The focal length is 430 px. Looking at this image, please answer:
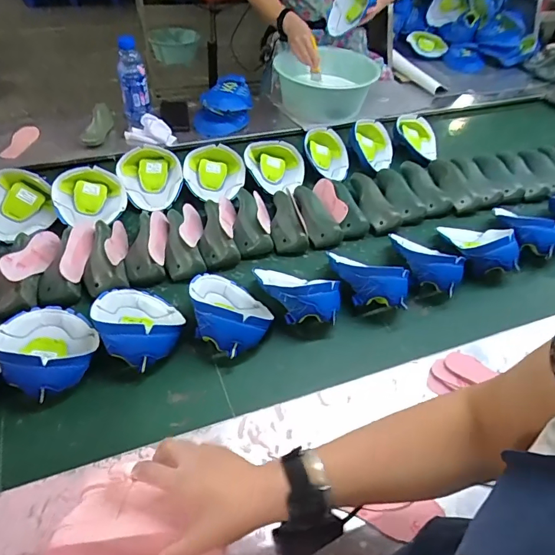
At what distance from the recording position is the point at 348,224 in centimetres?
92.9

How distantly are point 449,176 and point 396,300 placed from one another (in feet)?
1.55

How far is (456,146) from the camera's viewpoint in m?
1.42

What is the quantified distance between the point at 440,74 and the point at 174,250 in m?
1.43

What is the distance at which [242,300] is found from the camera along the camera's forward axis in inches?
30.82

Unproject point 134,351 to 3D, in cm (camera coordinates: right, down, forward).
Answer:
(-21.3, 11.1, 63.9)

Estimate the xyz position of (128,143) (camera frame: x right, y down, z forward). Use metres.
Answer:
(-0.406, -0.366, 1.157)

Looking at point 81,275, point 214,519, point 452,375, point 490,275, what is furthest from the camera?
point 490,275

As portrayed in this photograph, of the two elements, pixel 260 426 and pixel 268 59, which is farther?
pixel 268 59

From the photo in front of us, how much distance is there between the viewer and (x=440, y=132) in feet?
4.67

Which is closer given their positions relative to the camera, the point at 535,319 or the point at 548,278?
the point at 535,319

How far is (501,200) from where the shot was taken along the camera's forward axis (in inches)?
42.32

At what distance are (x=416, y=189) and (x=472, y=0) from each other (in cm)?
124.0

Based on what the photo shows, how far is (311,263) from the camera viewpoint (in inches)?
34.79

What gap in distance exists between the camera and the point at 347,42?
147.7 centimetres

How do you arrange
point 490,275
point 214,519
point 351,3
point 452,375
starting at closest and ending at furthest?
point 214,519
point 452,375
point 490,275
point 351,3

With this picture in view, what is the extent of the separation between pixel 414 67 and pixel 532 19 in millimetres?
612

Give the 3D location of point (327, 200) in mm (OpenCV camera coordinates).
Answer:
(111, -174, 963)

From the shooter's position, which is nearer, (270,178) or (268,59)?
(270,178)

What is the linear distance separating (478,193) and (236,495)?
941 mm

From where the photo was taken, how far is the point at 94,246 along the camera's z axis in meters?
0.83

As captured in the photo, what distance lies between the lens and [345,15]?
139.0 centimetres

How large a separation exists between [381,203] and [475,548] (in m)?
0.80
